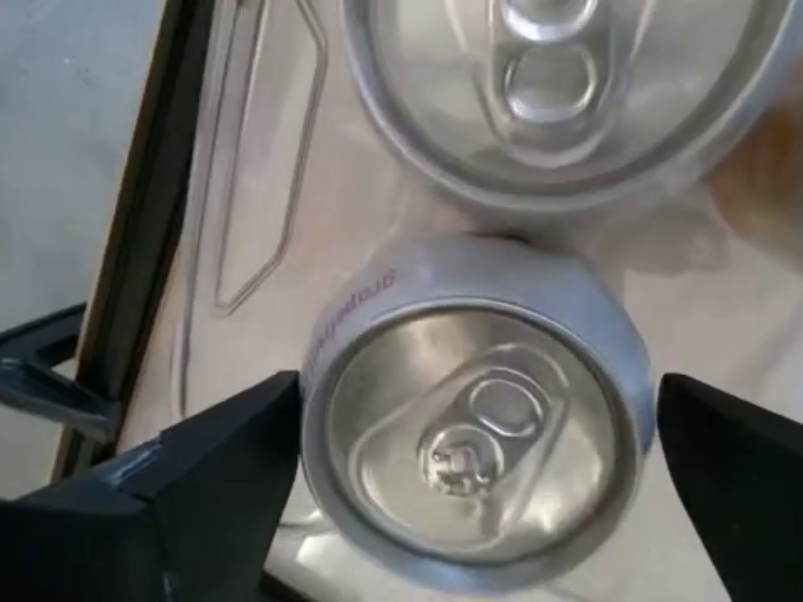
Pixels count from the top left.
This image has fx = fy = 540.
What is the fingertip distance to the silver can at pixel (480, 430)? Measured from the fingertips, the silver can at pixel (480, 430) is 1.7 cm away.
